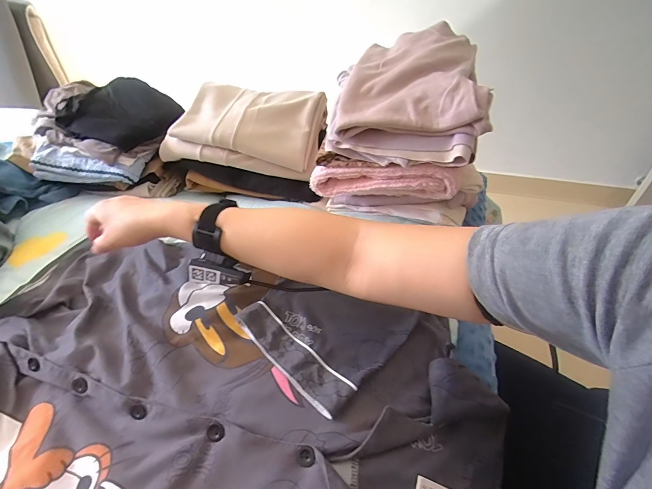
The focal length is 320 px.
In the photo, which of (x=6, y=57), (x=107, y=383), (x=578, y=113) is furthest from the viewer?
(x=6, y=57)

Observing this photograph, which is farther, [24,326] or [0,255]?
[0,255]

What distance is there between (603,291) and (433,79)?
0.38m

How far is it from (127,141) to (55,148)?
159 mm

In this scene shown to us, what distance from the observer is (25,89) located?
1.64 m

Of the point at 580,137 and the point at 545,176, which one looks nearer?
the point at 580,137

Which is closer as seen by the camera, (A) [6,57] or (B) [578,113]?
(B) [578,113]

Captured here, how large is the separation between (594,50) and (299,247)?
101.6 cm

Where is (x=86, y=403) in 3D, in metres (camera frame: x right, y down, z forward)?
(-0.264, 0.175, 0.347)

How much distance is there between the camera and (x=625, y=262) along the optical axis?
176mm

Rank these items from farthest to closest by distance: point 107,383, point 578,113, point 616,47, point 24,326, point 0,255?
point 578,113, point 616,47, point 0,255, point 24,326, point 107,383

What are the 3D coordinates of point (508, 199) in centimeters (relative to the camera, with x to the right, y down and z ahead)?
(84.7, -20.6, 146.1)

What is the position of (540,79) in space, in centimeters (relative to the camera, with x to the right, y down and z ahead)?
(64.5, -49.7, 95.1)

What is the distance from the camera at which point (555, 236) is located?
0.676ft

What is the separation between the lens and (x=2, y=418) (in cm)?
33.1

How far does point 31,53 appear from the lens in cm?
154.9

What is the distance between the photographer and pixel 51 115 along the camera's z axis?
614 millimetres

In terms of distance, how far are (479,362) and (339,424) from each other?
8.26 inches

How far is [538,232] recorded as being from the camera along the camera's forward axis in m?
0.22

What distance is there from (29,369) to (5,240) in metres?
0.33

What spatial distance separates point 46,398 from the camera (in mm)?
350

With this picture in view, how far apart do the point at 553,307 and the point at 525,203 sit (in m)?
1.48

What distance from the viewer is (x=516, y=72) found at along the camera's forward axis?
0.93 m
